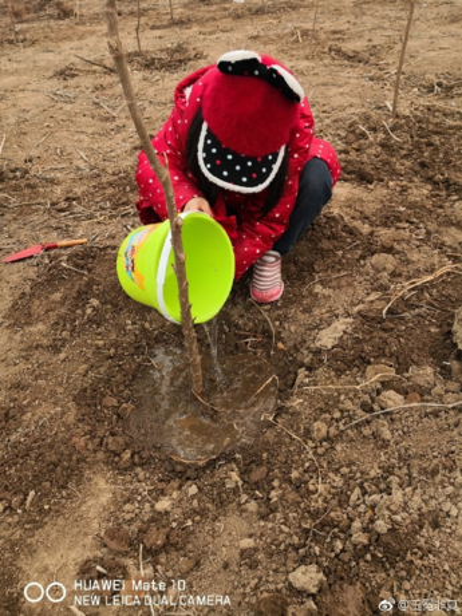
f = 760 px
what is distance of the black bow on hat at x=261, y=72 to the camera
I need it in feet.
4.4

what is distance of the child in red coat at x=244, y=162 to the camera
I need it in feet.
4.7

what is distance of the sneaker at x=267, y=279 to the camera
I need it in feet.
5.6

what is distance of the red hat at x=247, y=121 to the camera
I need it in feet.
4.5

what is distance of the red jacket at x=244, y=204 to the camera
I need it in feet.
5.4

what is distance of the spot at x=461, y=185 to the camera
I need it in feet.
6.4

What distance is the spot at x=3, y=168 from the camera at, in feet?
7.3

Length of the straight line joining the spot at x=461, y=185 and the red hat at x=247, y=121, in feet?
2.7

